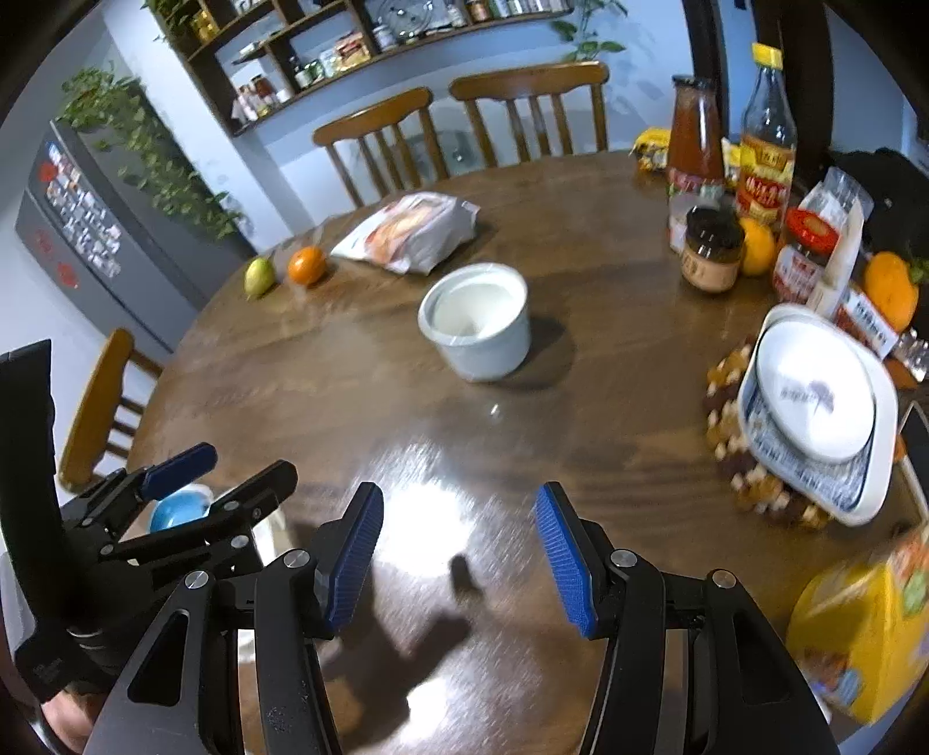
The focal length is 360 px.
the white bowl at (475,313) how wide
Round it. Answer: 8cm
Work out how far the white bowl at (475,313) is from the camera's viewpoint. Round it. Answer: 31cm
